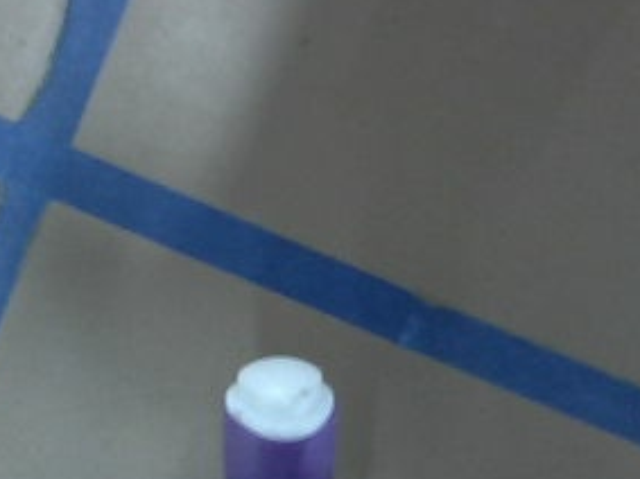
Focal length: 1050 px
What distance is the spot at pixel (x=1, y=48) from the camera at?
16.5 centimeters.

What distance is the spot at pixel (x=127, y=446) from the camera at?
18.9 centimeters.

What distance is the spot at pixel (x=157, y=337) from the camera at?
18.3 centimeters.

